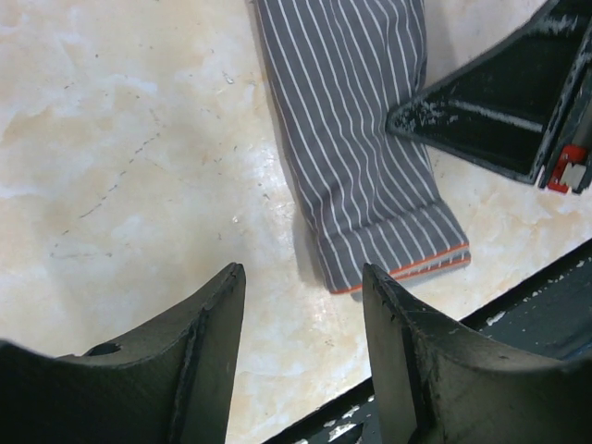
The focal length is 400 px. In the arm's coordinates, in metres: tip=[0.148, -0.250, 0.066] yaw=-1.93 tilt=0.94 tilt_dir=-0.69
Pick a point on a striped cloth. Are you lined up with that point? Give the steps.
Striped cloth: at (346, 45)
Going straight down, the gripper lands at: (256, 260)
Error right in the image ≈ 0.039 m
Error up in the image ≈ 0.107 m
Image right, in the arm's axes = (cos(yaw), sin(yaw)) = (cos(-1.93), sin(-1.93)) = (-0.352, -0.936)
Image up, in the arm's axes = (-sin(yaw), cos(yaw)) = (0.936, -0.352)
Move = error right × image right + error up × image up = 0.039 × (-0.352, -0.936) + 0.107 × (0.936, -0.352) = (0.086, -0.074) m
Target = tip + move = (0.148, -0.250) + (0.086, -0.074) = (0.234, -0.324) m
Length of the move = √(0.086² + (-0.074)²) = 0.113 m
Lined up (within 0.02 m)? 0.113 ≥ 0.02, so no
